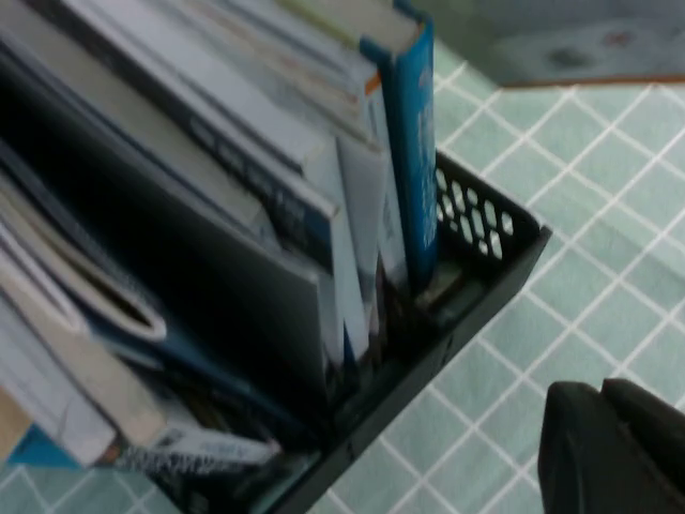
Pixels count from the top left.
Quick one: depth of the point at (652, 126) in mm? Leave out the unit.
529
how far apart the point at (385, 30) and the point at (374, 194)
In mm, please. Leave out the unit.
57
Could you estimate how far the point at (189, 403) is from the camera in mm? Leave out the unit.
245
What depth does the camera see the point at (374, 194) at in mm? Leave out the unit.
239
Camera-to-point at (484, 356) range in mm? Leave out the unit.
466
Guess how far the point at (267, 119) is from the lens. In mm, please. Leave out the unit.
212
Estimate how far from the lens the point at (258, 69) is. In mm, please. Leave out the unit.
221
